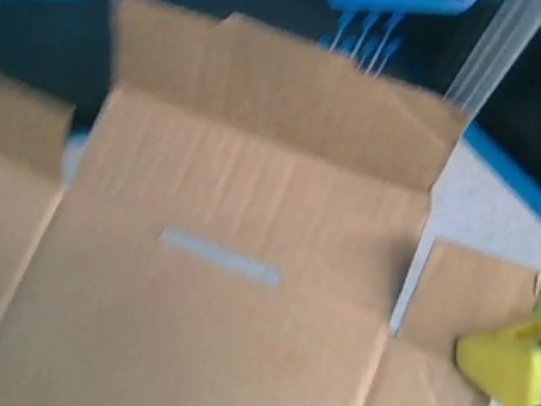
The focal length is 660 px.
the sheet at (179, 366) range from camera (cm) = 27.9
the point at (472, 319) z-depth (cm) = 27.0
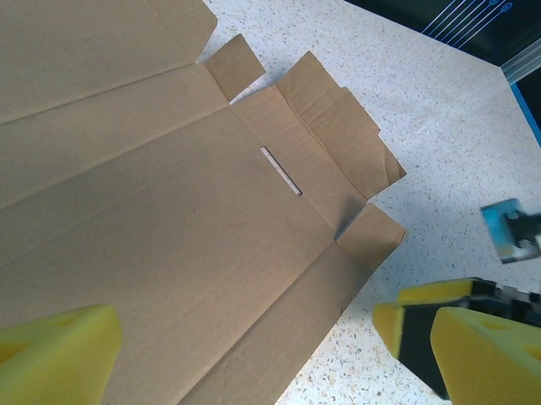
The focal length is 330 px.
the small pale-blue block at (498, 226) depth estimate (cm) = 21.4
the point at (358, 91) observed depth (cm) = 42.3
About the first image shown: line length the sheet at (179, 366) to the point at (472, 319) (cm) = 12.2
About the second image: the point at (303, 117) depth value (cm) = 34.0
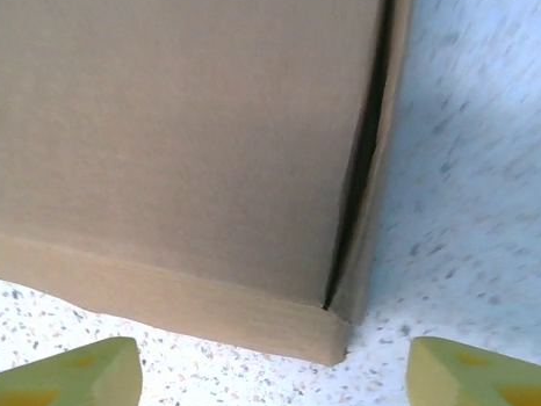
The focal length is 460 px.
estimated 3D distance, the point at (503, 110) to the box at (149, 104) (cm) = 14.4
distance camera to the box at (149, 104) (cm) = 16.8
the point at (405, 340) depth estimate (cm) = 17.7
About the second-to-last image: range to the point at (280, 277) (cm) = 26.9
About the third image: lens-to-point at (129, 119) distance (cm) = 16.9
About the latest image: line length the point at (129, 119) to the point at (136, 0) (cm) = 5.4
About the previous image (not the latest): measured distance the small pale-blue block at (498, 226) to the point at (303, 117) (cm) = 19.9
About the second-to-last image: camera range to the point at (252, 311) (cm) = 24.7
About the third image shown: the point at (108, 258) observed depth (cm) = 15.7
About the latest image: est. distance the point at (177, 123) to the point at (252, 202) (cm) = 4.3
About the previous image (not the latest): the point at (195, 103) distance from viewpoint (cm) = 29.8
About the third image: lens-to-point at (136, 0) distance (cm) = 18.4
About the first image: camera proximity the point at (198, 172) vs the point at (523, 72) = point at (198, 172)
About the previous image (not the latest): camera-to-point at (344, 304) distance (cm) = 28.7
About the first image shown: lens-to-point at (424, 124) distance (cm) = 26.5
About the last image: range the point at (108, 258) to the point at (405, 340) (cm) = 11.5
